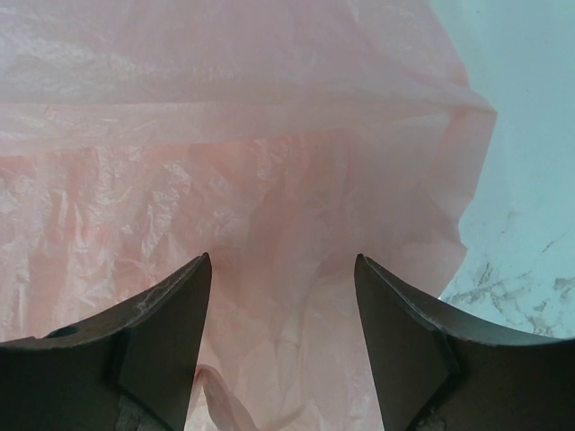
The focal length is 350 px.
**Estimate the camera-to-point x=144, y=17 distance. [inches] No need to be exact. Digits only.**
6

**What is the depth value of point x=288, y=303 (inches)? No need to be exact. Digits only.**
6

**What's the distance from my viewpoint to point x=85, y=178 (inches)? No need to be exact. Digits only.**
7

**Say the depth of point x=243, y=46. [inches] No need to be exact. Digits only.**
6

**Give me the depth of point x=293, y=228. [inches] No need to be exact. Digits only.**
6

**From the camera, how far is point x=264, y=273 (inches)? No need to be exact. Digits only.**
6

